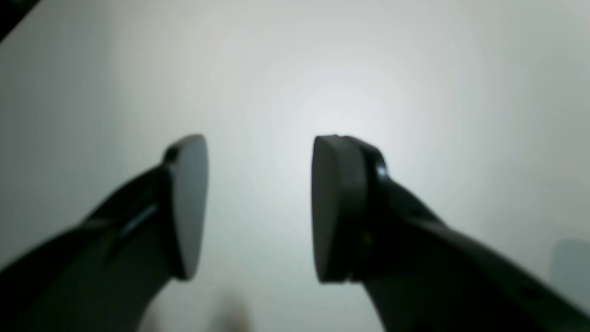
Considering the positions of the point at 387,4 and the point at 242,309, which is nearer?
the point at 242,309

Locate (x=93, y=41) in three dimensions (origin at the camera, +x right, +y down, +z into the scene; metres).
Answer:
(-0.154, -0.095, 0.252)

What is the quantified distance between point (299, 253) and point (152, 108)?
14.3 cm

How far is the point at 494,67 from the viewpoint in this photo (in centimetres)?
26.5

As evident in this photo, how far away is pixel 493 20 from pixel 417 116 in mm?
107

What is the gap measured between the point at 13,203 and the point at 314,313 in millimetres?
206

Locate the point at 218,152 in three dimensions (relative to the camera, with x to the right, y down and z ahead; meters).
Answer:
(-0.052, -0.009, 0.230)

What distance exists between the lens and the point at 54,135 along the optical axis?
0.225 meters

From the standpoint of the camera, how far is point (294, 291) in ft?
0.672

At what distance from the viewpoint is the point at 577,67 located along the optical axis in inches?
10.62

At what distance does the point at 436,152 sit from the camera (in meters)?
0.241

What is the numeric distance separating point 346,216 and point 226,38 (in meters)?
0.215

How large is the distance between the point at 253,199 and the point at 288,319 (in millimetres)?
76

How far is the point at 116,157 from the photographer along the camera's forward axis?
22.3 centimetres

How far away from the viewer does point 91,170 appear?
0.219m

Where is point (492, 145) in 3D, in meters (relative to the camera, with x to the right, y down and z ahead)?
(0.133, -0.013, 0.245)

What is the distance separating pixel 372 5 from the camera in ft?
0.916

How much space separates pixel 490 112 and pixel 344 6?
134 millimetres

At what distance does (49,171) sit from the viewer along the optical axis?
0.217m

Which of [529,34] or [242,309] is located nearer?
[242,309]
